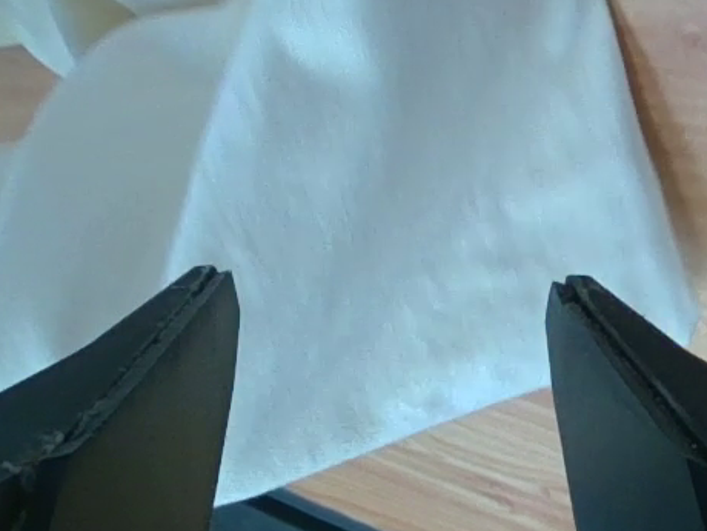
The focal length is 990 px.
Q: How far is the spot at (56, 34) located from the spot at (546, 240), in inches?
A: 7.4 inches.
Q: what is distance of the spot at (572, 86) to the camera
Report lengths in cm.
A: 23.6 centimetres.
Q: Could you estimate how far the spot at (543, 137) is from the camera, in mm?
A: 245 millimetres.
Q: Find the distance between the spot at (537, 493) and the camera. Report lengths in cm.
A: 36.9 centimetres.
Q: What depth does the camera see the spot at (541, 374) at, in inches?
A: 11.4 inches.
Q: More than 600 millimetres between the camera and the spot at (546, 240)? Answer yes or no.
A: No.
